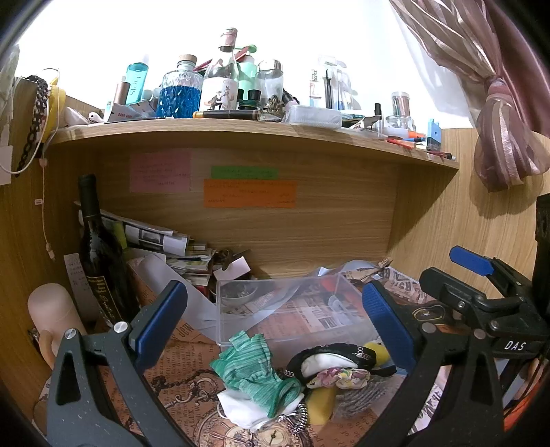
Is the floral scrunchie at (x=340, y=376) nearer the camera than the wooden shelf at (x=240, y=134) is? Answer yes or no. yes
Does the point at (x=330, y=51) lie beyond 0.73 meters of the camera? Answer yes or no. no
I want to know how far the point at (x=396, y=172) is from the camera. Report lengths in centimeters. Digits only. 53.1
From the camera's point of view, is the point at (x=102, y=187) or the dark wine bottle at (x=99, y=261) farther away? point at (x=102, y=187)
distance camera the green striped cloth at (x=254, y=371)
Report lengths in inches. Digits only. 7.7
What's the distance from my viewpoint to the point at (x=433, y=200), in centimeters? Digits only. 40.8
